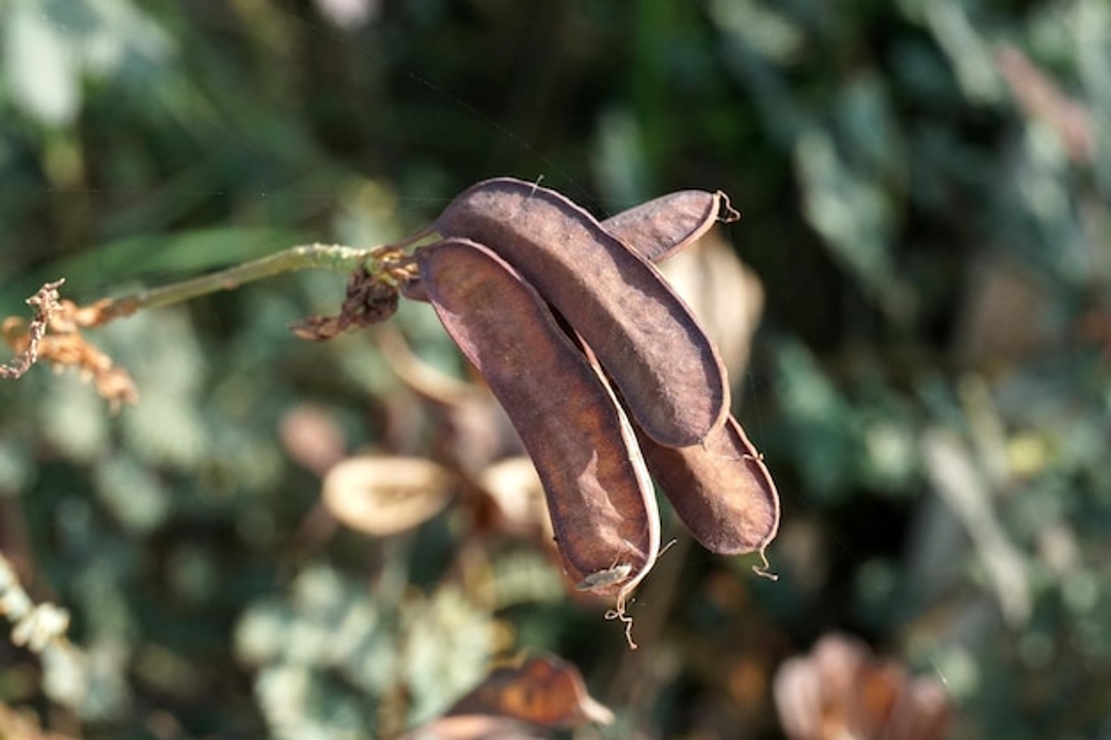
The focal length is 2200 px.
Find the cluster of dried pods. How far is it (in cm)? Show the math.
Location: (598, 370)
Edges: (492, 181), (762, 572)
Apparent size = √((762 − 492)² + (572 − 181)²) = 475 px
Actual size ≈ 5.8 cm
Distance = focal length × actual size ÷ apparent size = 2200 × 5.8 ÷ 475 = 26.9 cm
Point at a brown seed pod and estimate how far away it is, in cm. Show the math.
Location: (551, 410)
Edges: (451, 240), (643, 574)
Apparent size = √((643 − 451)² + (574 − 240)²) = 385 px
Actual size ≈ 4.6 cm
Distance = focal length × actual size ÷ apparent size = 2200 × 4.6 ÷ 385 = 26.3 cm
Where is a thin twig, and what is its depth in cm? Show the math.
Location: (244, 274)
Edges: (102, 309), (371, 249)
Apparent size = √((371 − 102)² + (309 − 249)²) = 276 px
Actual size ≈ 3.6 cm
Distance = focal length × actual size ÷ apparent size = 2200 × 3.6 ÷ 276 = 28.7 cm
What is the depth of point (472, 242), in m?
0.27
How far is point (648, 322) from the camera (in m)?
0.27
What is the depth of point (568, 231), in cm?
27.1
